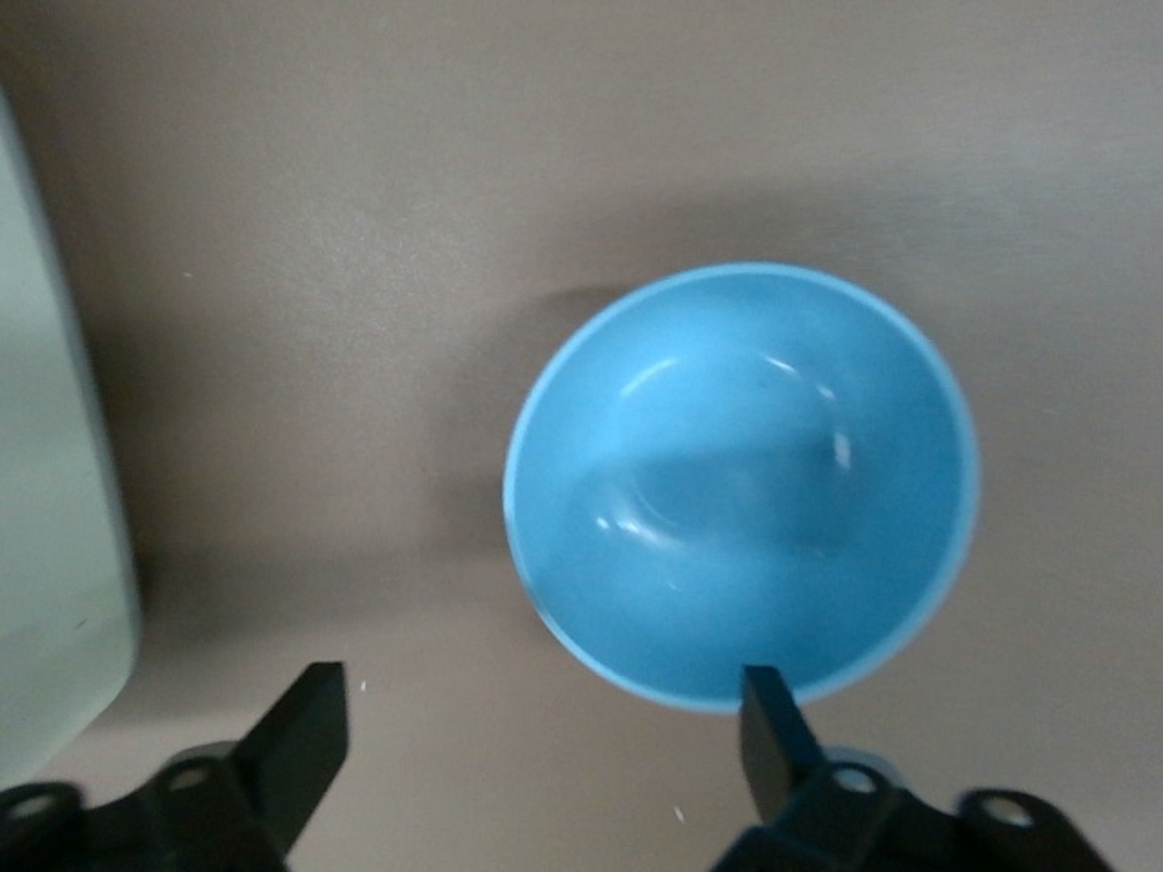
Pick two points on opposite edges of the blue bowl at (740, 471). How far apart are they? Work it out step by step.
True span ≈ 14.0 cm
Opposite edges: (505, 518), (975, 454)
Apparent span = √((975 − 505)² + (518 − 454)²) = 474 px
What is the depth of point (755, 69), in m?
0.218
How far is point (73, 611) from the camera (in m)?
0.211
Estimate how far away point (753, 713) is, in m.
0.139
